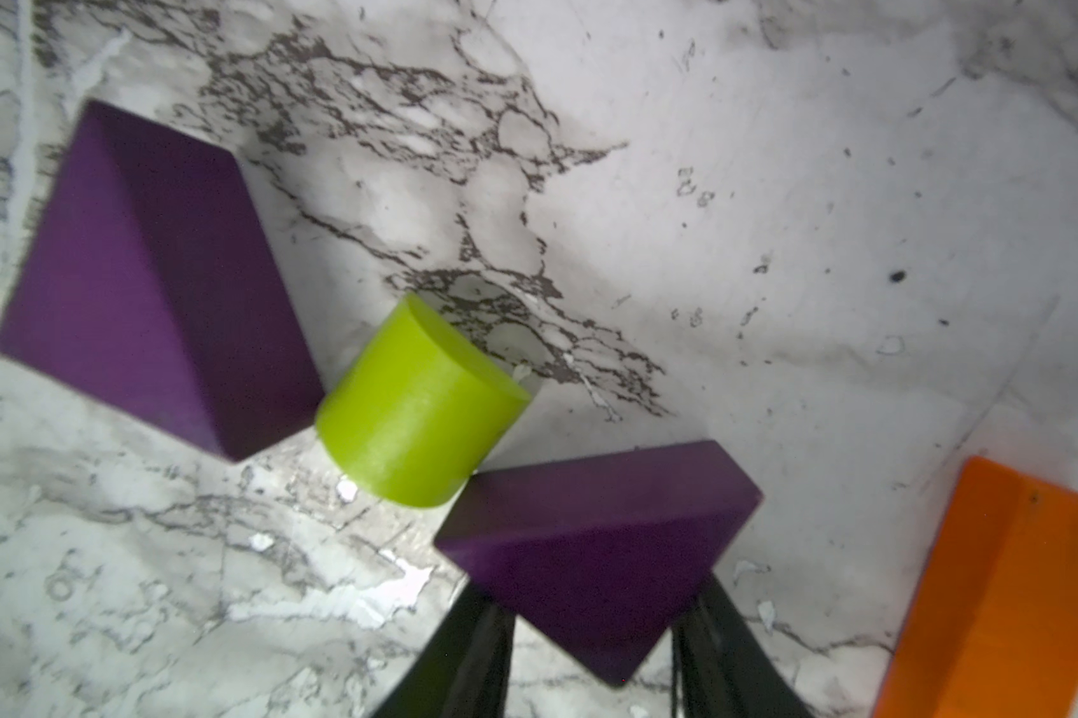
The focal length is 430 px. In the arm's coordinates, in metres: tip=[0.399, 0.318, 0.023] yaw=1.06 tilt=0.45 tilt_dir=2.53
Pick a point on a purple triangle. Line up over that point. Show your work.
Purple triangle: pixel (592, 544)
Spot straight below the gripper: (599, 570)
Offset right in the picture ≈ -0.002 m
Offset up in the picture ≈ 0.018 m
Picture right, in the arm's axes = (cos(yaw), sin(yaw)) = (cos(1.06), sin(1.06)) = (0.489, 0.872)
Picture up, in the arm's axes = (-sin(yaw), cos(yaw)) = (-0.872, 0.489)
Move = offset right * picture right + offset up * picture up = -0.002 * (0.489, 0.872) + 0.018 * (-0.872, 0.489) = (-0.017, 0.007) m
Goal = tip + move = (0.399, 0.318) + (-0.017, 0.007) = (0.382, 0.325) m
Distance to move = sqrt((-0.017)^2 + 0.007^2) = 0.018 m
Lined up before the move (within 0.02 m)? 0.018 < 0.02, so yes
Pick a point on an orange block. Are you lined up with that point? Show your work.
Orange block: pixel (1033, 549)
Spot straight below the gripper: (599, 570)
Offset right in the picture ≈ 0.091 m
Offset up in the picture ≈ 0.007 m
Picture right, in the arm's axes = (cos(yaw), sin(yaw)) = (cos(1.06), sin(1.06)) = (0.489, 0.872)
Picture up, in the arm's axes = (-sin(yaw), cos(yaw)) = (-0.872, 0.489)
Move = offset right * picture right + offset up * picture up = 0.091 * (0.489, 0.872) + 0.007 * (-0.872, 0.489) = (0.038, 0.083) m
Goal = tip + move = (0.399, 0.318) + (0.038, 0.083) = (0.437, 0.401) m
Distance to move = sqrt(0.038^2 + 0.083^2) = 0.091 m
Lined up (within 0.02 m)? 0.091 >= 0.02, so no
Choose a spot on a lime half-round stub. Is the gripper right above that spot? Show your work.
Lime half-round stub: pixel (422, 406)
Spot straight below the gripper: (599, 570)
Offset right in the picture ≈ -0.034 m
Offset up in the picture ≈ 0.036 m
Picture right, in the arm's axes = (cos(yaw), sin(yaw)) = (cos(1.06), sin(1.06)) = (0.489, 0.872)
Picture up, in the arm's axes = (-sin(yaw), cos(yaw)) = (-0.872, 0.489)
Move = offset right * picture right + offset up * picture up = -0.034 * (0.489, 0.872) + 0.036 * (-0.872, 0.489) = (-0.048, -0.012) m
Goal = tip + move = (0.399, 0.318) + (-0.048, -0.012) = (0.351, 0.306) m
Distance to move = sqrt((-0.048)^2 + (-0.012)^2) = 0.049 m
Lined up (within 0.02 m)? 0.049 >= 0.02, so no
